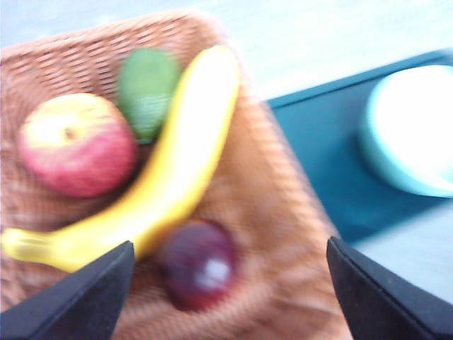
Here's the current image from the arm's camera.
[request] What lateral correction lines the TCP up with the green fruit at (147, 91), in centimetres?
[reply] Should be 6.6 centimetres to the left.
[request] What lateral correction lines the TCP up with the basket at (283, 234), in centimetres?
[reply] Should be 3.7 centimetres to the right.
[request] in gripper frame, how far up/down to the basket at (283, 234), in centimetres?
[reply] It's 5.5 centimetres down.
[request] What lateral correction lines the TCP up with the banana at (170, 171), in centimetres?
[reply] Should be 4.5 centimetres to the left.
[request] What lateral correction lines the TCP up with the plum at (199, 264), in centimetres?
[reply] Should be 2.0 centimetres to the left.
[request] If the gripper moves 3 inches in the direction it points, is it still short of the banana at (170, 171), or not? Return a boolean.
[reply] true
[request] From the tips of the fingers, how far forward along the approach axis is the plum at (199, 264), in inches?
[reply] 2.2 inches from the fingertips.
